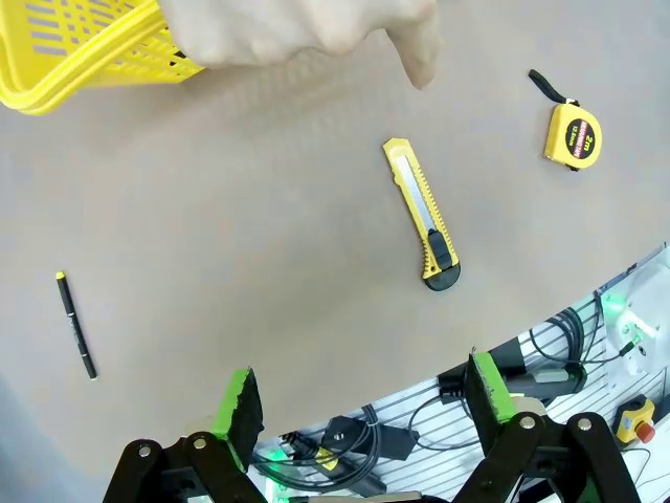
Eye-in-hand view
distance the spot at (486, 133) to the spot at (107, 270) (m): 0.394
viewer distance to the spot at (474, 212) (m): 0.335
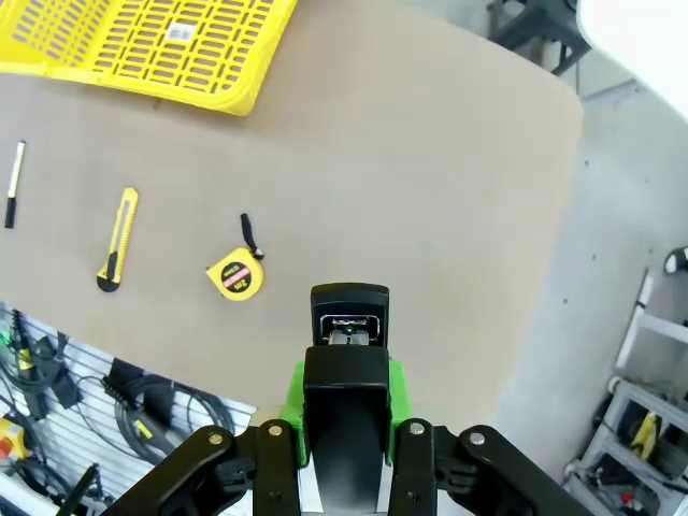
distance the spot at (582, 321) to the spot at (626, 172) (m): 0.740
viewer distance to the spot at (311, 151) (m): 0.472
